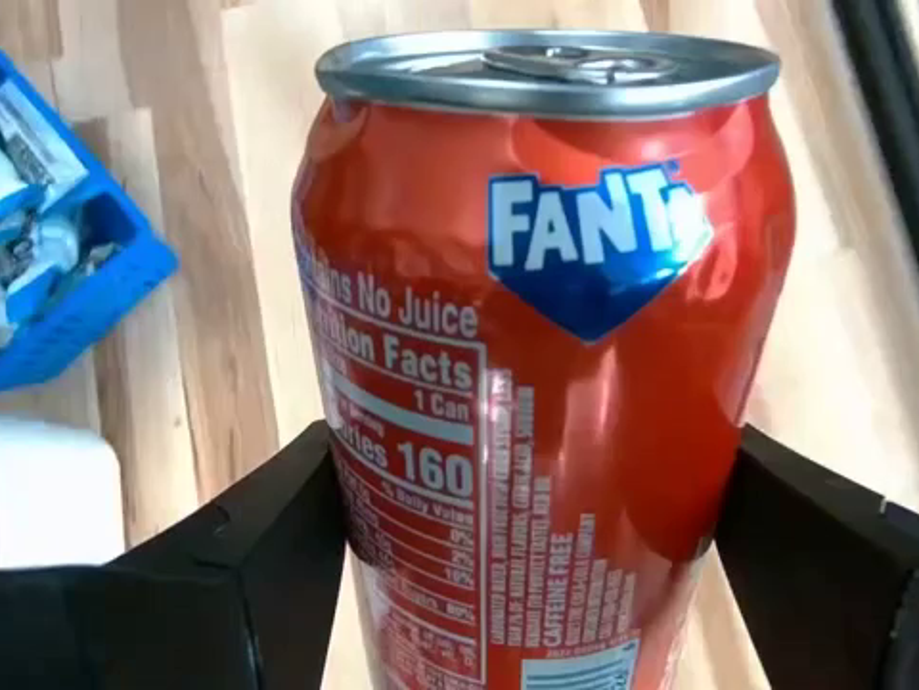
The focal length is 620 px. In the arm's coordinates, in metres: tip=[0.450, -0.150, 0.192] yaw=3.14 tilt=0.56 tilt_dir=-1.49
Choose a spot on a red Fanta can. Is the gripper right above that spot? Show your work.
Red Fanta can: pixel (542, 345)
Going straight down, the gripper lands at: (544, 450)
Error right in the picture ≈ -0.002 m
Error up in the picture ≈ 0.009 m
Picture right, in the arm's axes = (cos(yaw), sin(yaw)) = (cos(3.14), sin(3.14)) = (-1.000, 0.002)
Picture up, in the arm's axes = (-sin(yaw), cos(yaw)) = (-0.002, -1.000)
Move = error right × picture right + error up × picture up = -0.002 × (-1.000, 0.002) + 0.009 × (-0.002, -1.000) = (0.002, -0.009) m
Target = tip + move = (0.450, -0.150) + (0.002, -0.009) = (0.452, -0.159) m
Distance to move = √(0.002² + (-0.009)²) = 0.009 m
Lined up (within 0.02 m)? 0.009 < 0.02, so yes
